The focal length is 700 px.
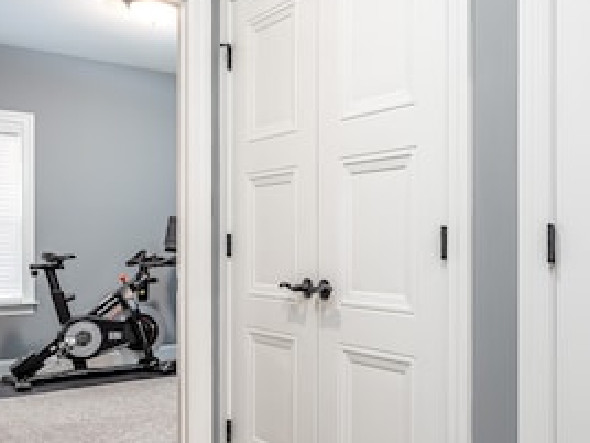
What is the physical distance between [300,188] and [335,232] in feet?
0.87

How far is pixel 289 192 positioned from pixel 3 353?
14.8 ft

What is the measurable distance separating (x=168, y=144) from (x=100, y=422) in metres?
3.07

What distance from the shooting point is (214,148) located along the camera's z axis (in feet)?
9.51

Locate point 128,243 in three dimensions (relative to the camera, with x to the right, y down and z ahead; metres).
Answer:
(-1.48, 0.22, 6.73)

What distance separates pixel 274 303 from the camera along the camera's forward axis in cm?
258

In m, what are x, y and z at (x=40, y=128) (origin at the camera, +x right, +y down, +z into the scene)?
(-2.08, -0.75, 6.32)

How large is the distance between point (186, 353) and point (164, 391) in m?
2.79

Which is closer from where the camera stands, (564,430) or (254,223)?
(564,430)

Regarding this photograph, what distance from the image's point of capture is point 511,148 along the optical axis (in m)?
1.66

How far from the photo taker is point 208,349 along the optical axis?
9.42ft

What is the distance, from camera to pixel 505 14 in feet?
5.55

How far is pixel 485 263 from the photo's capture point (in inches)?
67.7

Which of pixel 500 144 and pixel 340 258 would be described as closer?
pixel 500 144

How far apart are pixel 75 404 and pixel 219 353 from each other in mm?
2570

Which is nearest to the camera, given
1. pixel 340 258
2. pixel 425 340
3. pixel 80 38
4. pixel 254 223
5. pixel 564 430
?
pixel 564 430

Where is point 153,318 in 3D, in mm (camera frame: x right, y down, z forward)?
(-1201, 855, 6324)

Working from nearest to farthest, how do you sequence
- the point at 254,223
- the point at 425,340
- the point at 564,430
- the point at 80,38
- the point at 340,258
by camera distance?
1. the point at 564,430
2. the point at 425,340
3. the point at 340,258
4. the point at 254,223
5. the point at 80,38

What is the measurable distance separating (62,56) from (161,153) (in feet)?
3.72

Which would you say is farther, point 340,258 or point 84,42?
point 84,42

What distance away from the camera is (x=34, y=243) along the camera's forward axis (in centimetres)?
629

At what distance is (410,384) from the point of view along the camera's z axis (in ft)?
6.38

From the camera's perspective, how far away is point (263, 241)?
2663 millimetres
